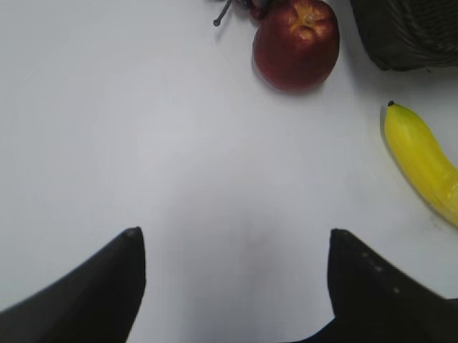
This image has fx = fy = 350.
TCP delta to the apple near column 298, row 37 ... Right 4.7 centimetres / up 6.7 centimetres / forward 18.3 centimetres
the basket near column 408, row 35 lateral offset from jaws ... Right 13.1 centimetres
the basket near column 408, row 35 offset from the jaw tips along pointing direction ... 18.4 centimetres
